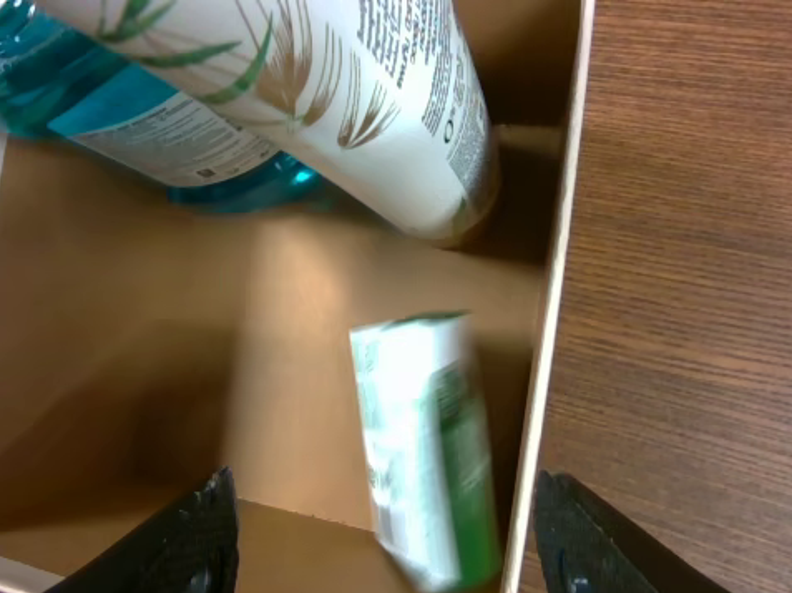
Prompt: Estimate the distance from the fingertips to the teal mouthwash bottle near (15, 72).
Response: About 129 millimetres.

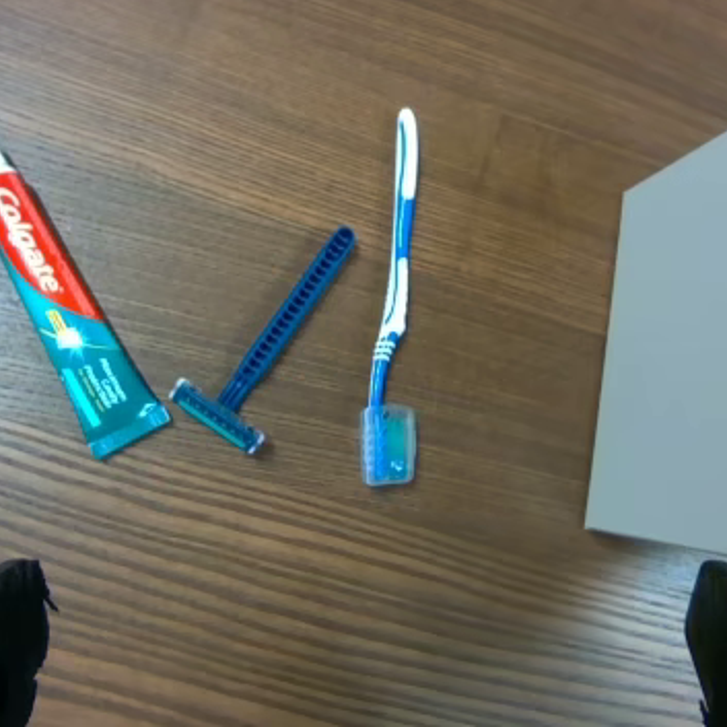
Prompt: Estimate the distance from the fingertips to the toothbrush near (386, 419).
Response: About 218 millimetres.

